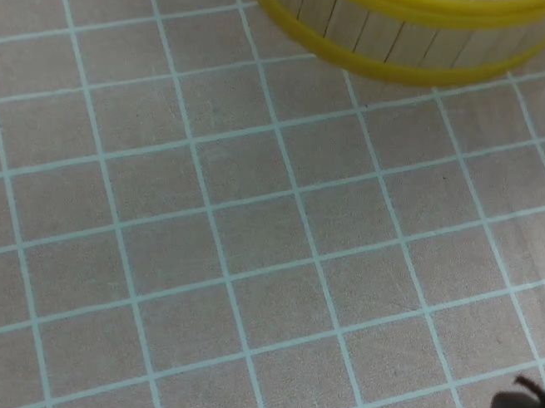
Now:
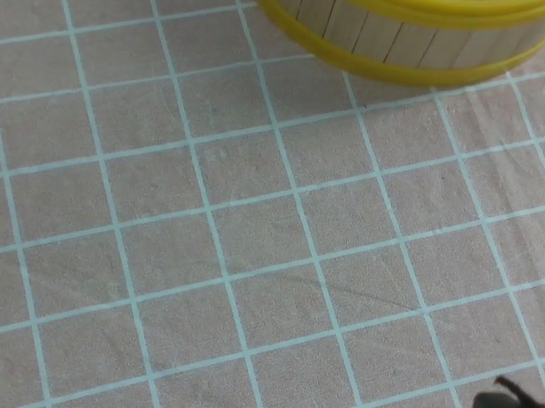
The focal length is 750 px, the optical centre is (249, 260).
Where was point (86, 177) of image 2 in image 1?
[86, 177]
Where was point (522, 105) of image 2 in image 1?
[524, 105]
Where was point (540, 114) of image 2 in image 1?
[541, 114]
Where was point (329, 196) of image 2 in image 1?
[330, 196]
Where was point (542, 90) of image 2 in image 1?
[543, 90]
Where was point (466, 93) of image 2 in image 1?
[467, 93]
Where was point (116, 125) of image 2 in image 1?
[117, 125]
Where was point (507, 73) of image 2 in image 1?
[509, 73]
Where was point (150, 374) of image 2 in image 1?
[150, 374]
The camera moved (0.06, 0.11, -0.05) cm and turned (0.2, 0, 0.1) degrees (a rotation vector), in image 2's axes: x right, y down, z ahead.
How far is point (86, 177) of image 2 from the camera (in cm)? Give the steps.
In image 1: (86, 177)
Lens distortion: small
With the camera's turn undone = (86, 177) rotated by (-0.2, 0, -0.1) degrees = (86, 180)
Disparity in y = 180 − 177 = 3 px, too small to triangulate
Estimated depth ≈ 39.7 cm
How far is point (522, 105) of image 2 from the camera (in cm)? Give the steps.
In image 1: (524, 105)
Lens distortion: small
With the camera's turn undone = (524, 105) rotated by (-0.2, 0, -0.1) degrees = (524, 107)
Disparity in x = 524 − 522 = 2 px, too small to triangulate
Estimated depth ≈ 45.7 cm
